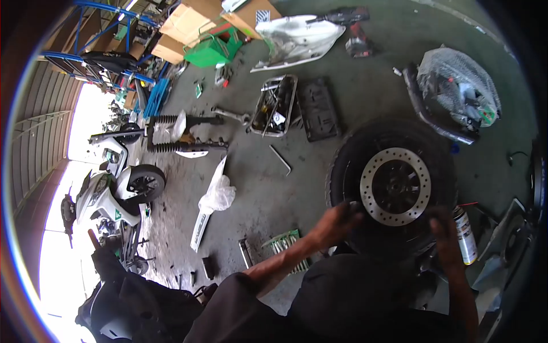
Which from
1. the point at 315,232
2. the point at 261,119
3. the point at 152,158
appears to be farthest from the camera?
the point at 152,158

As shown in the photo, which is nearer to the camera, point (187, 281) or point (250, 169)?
point (250, 169)

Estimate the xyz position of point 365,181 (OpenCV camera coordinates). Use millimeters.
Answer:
(254, 9, 453)

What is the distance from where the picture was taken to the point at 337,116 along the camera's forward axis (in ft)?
1.982

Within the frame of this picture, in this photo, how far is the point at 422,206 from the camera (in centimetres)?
35.0

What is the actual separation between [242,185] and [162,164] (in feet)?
3.903

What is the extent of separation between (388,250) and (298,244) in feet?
1.041

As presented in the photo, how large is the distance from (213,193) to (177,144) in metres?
0.307

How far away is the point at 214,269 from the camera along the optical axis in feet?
2.980

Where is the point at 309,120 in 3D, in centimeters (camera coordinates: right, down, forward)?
(13.3, -22.9, 66.3)

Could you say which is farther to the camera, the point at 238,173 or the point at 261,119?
the point at 238,173

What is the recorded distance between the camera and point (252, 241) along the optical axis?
0.784 metres

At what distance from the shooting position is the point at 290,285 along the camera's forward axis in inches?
14.06

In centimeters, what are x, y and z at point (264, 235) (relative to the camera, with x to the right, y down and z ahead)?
(-5.3, 25.1, 75.2)

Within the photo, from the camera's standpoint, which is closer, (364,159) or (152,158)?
(364,159)

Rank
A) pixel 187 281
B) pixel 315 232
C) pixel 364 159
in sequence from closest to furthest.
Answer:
1. pixel 315 232
2. pixel 364 159
3. pixel 187 281

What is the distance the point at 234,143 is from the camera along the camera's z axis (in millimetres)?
908

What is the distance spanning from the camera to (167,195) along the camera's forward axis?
1.357 m

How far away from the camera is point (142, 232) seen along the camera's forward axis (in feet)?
6.010

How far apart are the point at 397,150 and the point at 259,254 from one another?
69.5cm

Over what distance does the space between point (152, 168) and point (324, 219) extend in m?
1.405

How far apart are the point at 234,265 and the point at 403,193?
2.751 feet

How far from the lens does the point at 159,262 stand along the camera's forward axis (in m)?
1.447
